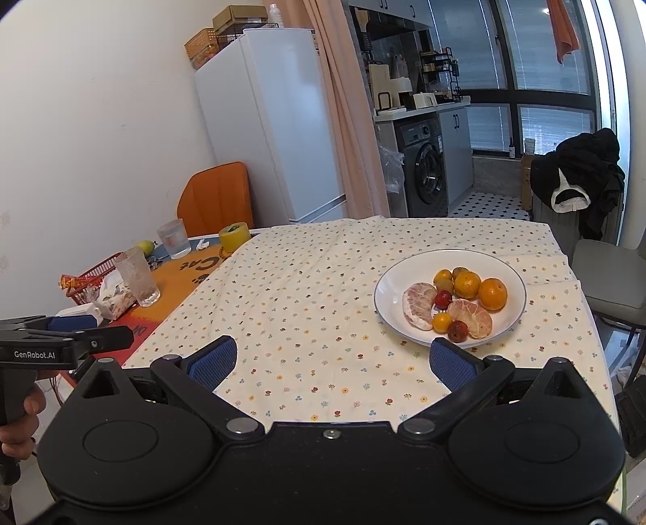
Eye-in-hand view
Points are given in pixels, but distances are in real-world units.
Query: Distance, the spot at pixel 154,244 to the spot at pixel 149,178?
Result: 53.3 cm
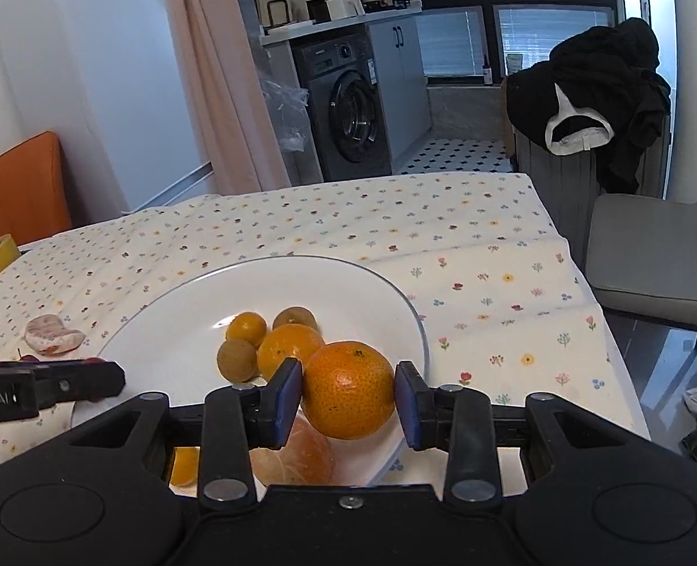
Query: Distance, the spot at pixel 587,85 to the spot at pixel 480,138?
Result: 175.5 cm
